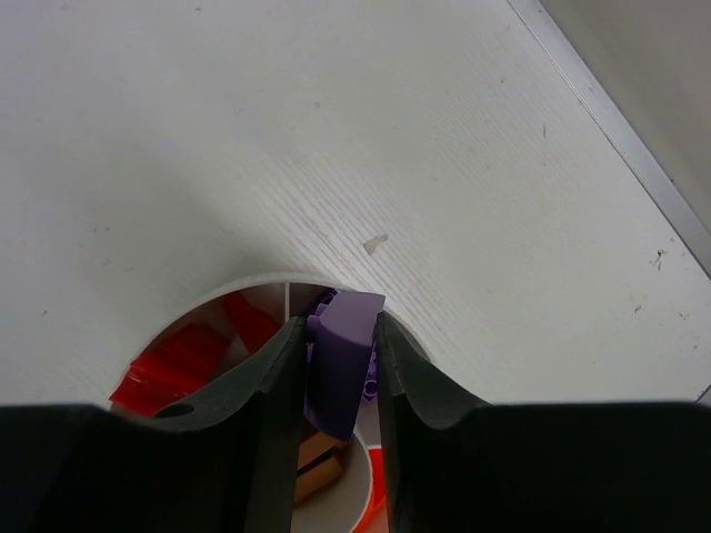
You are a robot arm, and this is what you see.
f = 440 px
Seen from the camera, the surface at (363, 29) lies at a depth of 27 cm.
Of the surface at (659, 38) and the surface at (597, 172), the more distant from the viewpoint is the surface at (597, 172).
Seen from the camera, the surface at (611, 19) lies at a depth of 29 cm.
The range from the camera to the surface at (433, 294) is 29 cm.
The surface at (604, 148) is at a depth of 31 cm.
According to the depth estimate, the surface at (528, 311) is 31 cm from the camera.
